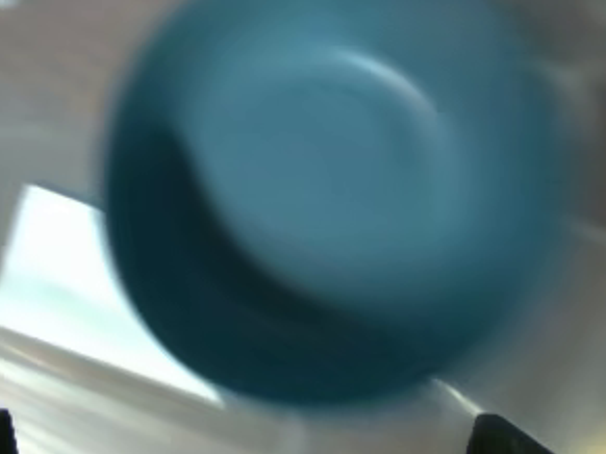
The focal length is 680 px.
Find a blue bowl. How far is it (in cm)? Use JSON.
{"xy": [336, 169], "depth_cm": 29.9}
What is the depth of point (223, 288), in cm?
29.9
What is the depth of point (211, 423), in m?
0.341
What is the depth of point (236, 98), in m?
0.283
